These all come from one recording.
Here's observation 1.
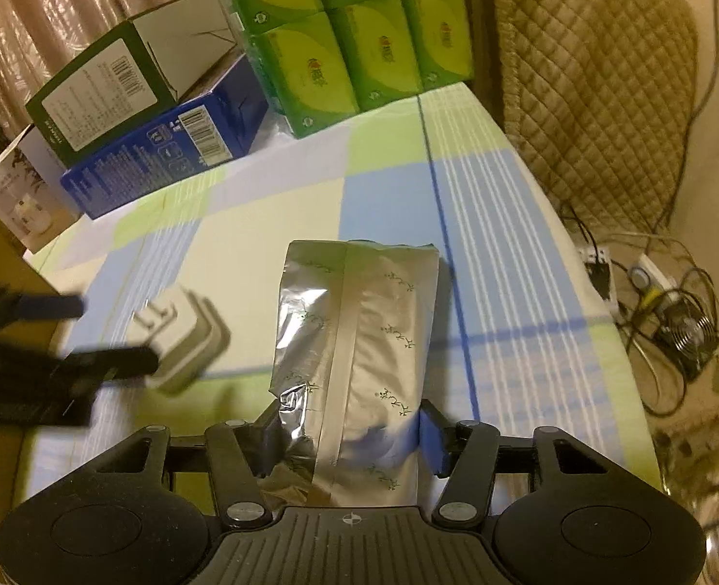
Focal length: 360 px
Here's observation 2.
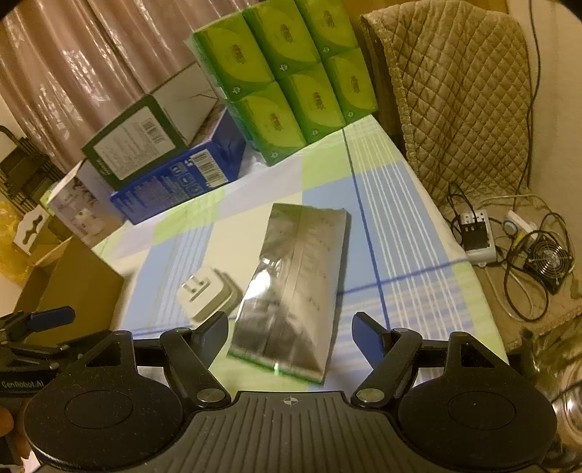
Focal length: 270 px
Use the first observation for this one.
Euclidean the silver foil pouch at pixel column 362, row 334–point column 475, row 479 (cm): 7.8
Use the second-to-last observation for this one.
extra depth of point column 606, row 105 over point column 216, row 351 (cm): 18.6
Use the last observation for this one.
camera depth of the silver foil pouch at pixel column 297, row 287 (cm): 22.8
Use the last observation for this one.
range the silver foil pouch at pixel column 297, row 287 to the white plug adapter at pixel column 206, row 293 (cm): 11.1
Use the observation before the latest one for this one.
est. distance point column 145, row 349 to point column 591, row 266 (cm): 54.5
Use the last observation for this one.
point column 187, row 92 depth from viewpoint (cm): 43.0
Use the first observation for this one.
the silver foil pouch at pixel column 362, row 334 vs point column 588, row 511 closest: point column 588, row 511
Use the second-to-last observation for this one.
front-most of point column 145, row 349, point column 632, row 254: point column 145, row 349
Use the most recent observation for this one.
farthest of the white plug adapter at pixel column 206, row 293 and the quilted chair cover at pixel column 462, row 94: quilted chair cover
